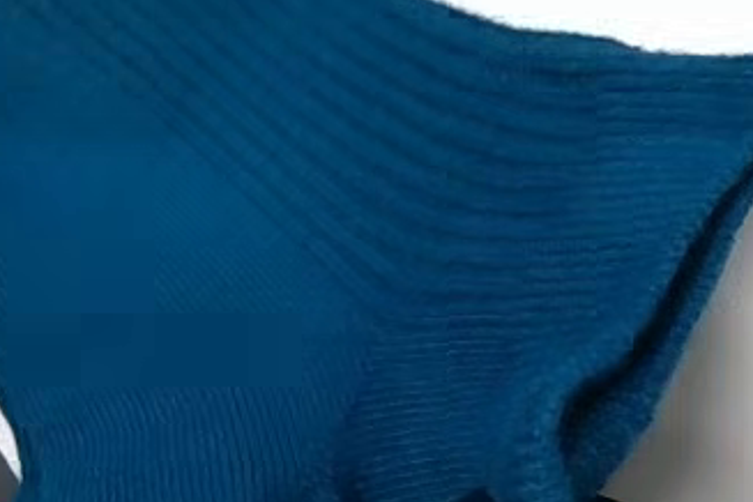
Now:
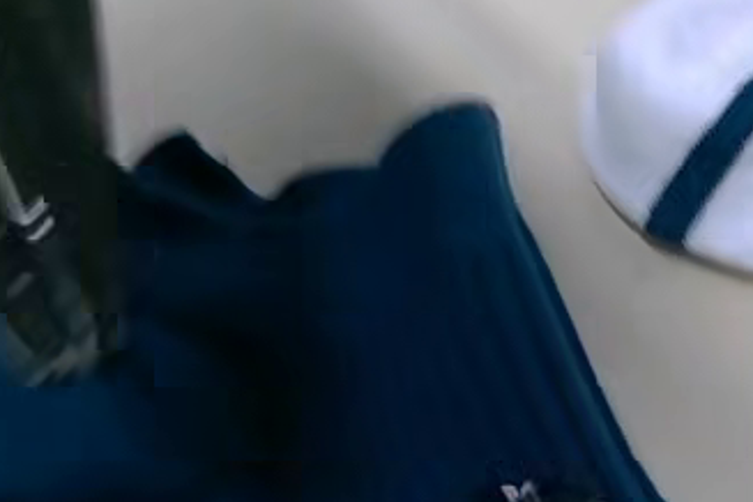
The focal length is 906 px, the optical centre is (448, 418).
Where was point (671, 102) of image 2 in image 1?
out of view
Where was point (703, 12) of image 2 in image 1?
out of view
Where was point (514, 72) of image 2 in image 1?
out of view
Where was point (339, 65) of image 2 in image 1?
out of view
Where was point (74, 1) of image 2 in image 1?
out of view
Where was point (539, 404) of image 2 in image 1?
moved
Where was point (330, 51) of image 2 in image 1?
out of view
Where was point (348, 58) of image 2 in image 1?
out of view
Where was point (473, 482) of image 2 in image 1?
moved
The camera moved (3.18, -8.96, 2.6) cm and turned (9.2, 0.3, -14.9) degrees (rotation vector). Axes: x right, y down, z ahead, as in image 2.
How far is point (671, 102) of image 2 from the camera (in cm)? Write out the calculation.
Same point in image 1: out of view, so can't triangulate
Depth by eye ≈ 16.4 cm
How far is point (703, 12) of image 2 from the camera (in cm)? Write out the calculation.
Same point in image 1: out of view, so can't triangulate
Depth by eye ≈ 17.5 cm
